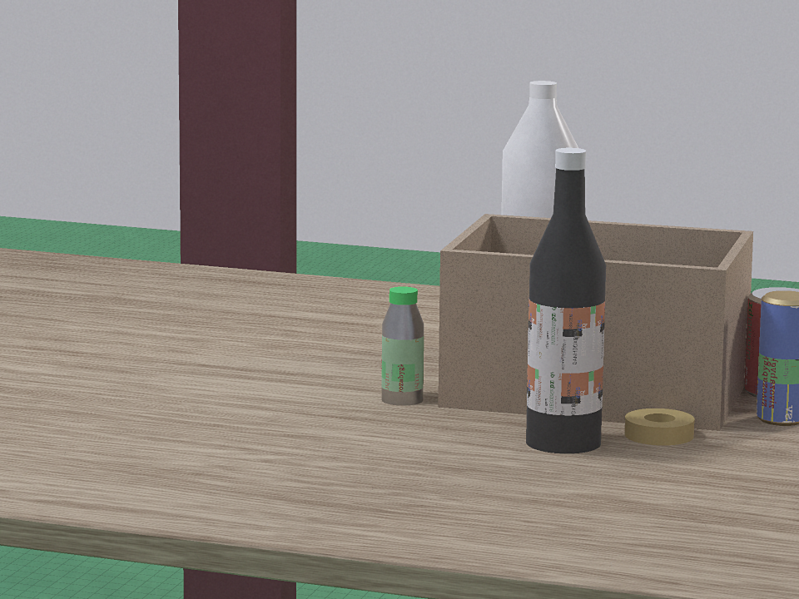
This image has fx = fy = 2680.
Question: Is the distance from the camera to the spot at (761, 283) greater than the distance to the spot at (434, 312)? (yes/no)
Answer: Yes

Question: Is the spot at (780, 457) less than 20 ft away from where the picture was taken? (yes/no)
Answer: Yes

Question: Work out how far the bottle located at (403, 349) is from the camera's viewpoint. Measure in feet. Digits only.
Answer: 9

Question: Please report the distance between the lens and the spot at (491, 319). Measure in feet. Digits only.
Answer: 9

